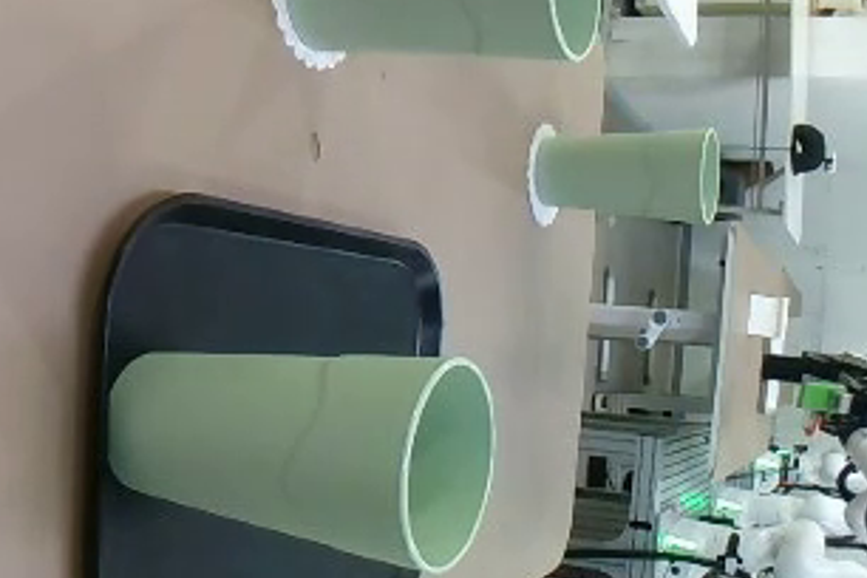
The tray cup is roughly 2.9 inches across.
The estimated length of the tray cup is 6.7 inches.
